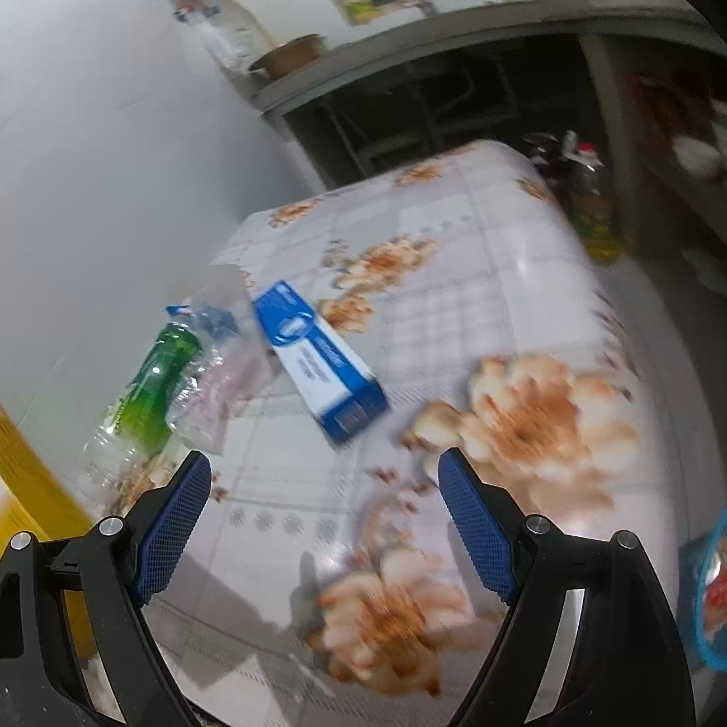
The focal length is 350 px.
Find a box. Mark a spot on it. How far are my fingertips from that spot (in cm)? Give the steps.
Where the fingertips would meet: pixel (329, 464), depth ≈ 12.9 cm
Box: pixel (322, 363), depth ≈ 20.0 cm
Ahead = object depth - fingertip depth = 20.0 - 12.9 = 7.1 cm
Right of the fingertips ≈ -0.4 cm
Down from the fingertips ≈ -4.0 cm
Distance = sqrt(ahead^2 + right^2 + down^2) = sqrt(7.1^2 + (-0.4)^2 + (-4.0)^2) = 8.2 cm
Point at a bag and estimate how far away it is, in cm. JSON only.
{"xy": [210, 391], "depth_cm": 29.3}
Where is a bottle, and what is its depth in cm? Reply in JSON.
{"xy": [149, 386], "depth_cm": 31.2}
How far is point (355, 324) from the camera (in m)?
0.261
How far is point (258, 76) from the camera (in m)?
0.864
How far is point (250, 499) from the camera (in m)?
0.195
